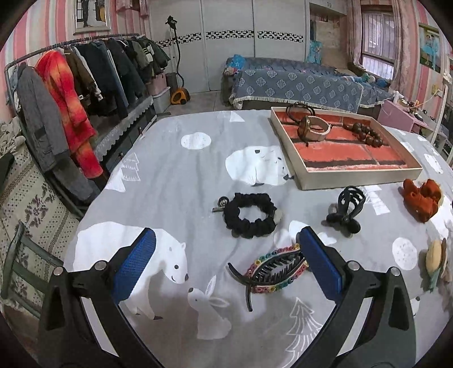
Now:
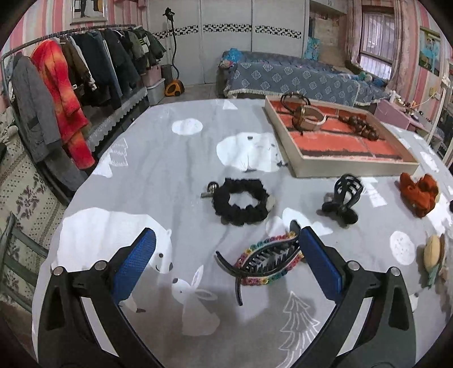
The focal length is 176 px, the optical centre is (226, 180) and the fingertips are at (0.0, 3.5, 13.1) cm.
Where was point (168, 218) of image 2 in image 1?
[182, 231]
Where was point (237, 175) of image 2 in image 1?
[246, 189]
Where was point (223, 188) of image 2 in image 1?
[233, 203]
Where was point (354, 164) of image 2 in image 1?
[358, 174]
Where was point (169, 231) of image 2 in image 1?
[183, 244]
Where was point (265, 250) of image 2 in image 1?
[272, 261]
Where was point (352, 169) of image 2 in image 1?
[355, 179]
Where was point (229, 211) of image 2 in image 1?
[239, 224]
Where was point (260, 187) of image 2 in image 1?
[268, 201]
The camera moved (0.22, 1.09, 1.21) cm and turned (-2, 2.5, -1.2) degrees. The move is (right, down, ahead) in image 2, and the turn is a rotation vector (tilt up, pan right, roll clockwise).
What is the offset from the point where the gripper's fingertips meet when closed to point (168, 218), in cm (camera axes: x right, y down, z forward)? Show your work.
In image 1: (182, 231)
Lens distortion: small
Corrected for the turn = (182, 231) rotated by (2, -2.5, 1.2) degrees = (173, 224)
Disparity in y = 224 - 218 = 6 px, too small to triangulate
Estimated depth ~ 18.0 cm
Right of the camera ~ -6.2 cm
Down from the camera ~ 4.1 cm
From the fingertips = (right, down, depth) - fingertips = (-6.2, 4.1, 18.0) - (0.0, 3.5, 13.1) = (-6.2, 0.6, 4.9) cm
Between the fingers? no
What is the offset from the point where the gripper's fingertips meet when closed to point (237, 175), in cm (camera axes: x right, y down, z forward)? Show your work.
In image 1: (246, 189)
Lens distortion: small
Corrected for the turn = (246, 189) rotated by (2, -2.5, 1.2) degrees = (238, 183)
Disparity in y = 183 - 175 = 8 px, too small to triangulate
Estimated depth ~ 22.8 cm
Right of the camera = (x - centre x) * depth / focal length = (237 - 226) * 22.8 / 176 = 1.4 cm
Down from the camera = (y - centre y) * depth / focal length = (175 - 180) * 22.8 / 176 = -0.6 cm
From the fingertips = (right, down, depth) - fingertips = (1.4, -0.6, 22.8) - (0.0, 3.5, 13.1) = (1.4, -4.1, 9.7) cm
Between the fingers? no
